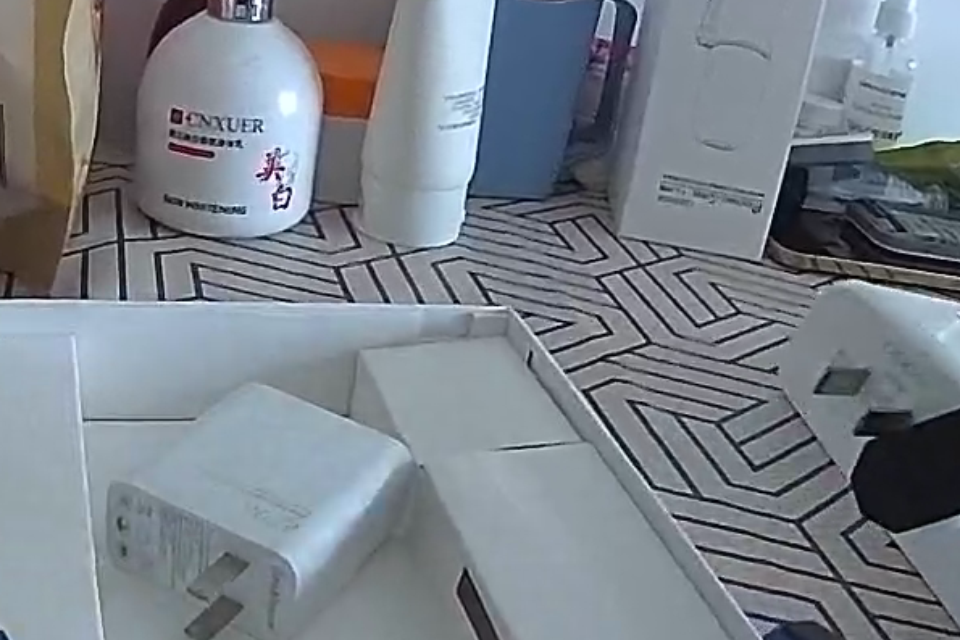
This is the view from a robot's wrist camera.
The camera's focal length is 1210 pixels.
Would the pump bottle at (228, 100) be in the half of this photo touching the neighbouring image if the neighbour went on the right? No
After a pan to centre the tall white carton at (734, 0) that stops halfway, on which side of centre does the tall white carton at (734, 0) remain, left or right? Right
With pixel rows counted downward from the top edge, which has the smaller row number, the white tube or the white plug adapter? The white tube
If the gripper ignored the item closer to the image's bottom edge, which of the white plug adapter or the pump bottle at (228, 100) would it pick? The pump bottle
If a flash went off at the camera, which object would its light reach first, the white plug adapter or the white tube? The white plug adapter
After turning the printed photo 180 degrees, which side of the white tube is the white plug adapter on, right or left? Right
